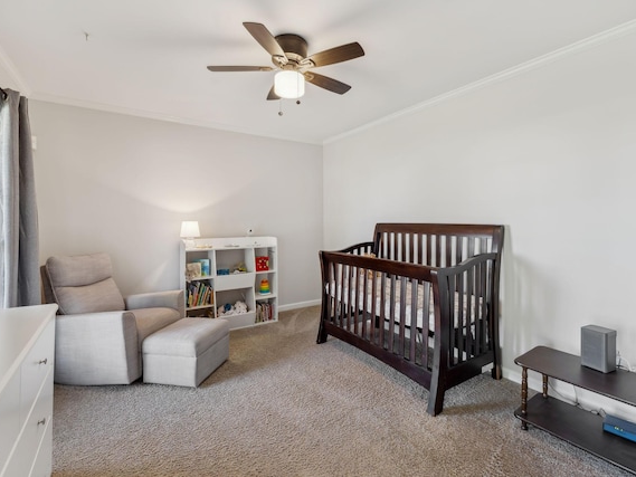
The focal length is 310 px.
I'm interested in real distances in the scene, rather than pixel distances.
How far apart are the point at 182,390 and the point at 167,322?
0.67 m

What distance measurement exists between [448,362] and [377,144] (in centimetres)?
252

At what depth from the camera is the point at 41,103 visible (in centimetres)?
296

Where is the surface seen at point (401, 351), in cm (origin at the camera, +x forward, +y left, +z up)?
(232, -62, -84)

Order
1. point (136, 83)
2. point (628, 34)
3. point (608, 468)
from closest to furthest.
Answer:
point (608, 468) → point (628, 34) → point (136, 83)

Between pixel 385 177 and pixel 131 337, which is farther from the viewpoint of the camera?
pixel 385 177

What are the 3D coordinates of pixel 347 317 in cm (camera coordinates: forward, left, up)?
(287, -27, -72)

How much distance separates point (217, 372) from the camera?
2610 millimetres

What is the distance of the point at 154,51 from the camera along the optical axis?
2.17m

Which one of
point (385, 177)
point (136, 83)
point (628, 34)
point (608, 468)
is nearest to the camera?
point (608, 468)

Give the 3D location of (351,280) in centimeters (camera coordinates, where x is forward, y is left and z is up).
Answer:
(277, -30, -38)

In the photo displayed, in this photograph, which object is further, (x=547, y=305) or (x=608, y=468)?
(x=547, y=305)

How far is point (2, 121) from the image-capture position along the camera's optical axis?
2132 millimetres

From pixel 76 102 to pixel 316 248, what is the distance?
3150mm

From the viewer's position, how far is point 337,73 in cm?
246

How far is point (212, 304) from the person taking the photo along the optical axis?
3.55 meters

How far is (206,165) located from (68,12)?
6.66 ft

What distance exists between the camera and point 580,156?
206cm

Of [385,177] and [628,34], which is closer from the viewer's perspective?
[628,34]

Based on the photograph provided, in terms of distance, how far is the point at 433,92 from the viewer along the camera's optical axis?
111 inches

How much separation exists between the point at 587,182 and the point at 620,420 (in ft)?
4.62

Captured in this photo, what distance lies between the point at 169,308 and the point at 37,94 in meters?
2.29

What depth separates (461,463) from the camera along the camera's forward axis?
162 centimetres
